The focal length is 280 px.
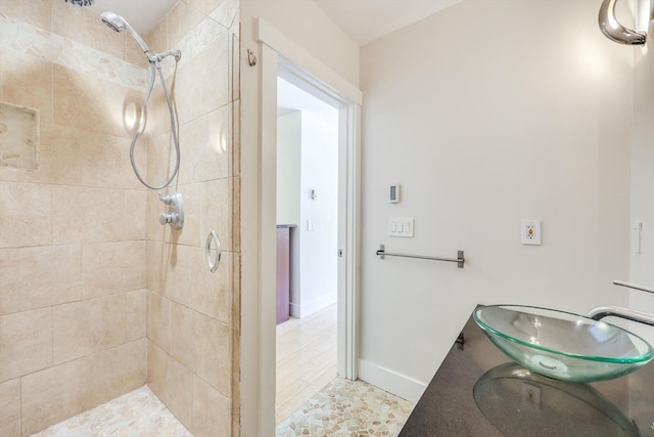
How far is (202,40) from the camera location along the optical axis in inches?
54.9

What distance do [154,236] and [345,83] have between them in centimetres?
158

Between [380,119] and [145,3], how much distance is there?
1.50 meters

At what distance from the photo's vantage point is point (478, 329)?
1.01 m

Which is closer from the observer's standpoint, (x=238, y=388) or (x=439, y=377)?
(x=439, y=377)

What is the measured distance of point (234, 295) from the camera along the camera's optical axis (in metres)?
1.25

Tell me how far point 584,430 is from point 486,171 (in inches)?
49.1

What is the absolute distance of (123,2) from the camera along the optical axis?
1.54 meters

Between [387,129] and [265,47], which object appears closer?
[265,47]

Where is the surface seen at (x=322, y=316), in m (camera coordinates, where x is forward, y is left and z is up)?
(3.33, 0.05, -1.16)

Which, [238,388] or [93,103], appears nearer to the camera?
[238,388]

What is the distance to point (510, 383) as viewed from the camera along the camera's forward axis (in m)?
0.68

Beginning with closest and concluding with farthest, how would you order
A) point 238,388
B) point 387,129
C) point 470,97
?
point 238,388 < point 470,97 < point 387,129

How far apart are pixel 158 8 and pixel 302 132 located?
6.29 ft

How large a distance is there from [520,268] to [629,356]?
0.75 m

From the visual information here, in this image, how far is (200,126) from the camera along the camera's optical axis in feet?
4.64

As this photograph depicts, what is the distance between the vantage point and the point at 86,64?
162 centimetres

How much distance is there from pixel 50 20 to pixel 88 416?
218 centimetres

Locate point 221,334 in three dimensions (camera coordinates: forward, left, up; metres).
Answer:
(1.30, 0.49, -0.54)

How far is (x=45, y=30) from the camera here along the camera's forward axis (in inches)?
58.1

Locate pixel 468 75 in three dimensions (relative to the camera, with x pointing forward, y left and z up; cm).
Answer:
(158, -80, 81)

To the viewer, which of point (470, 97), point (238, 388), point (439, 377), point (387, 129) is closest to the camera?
point (439, 377)

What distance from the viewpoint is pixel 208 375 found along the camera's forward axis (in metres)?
1.36
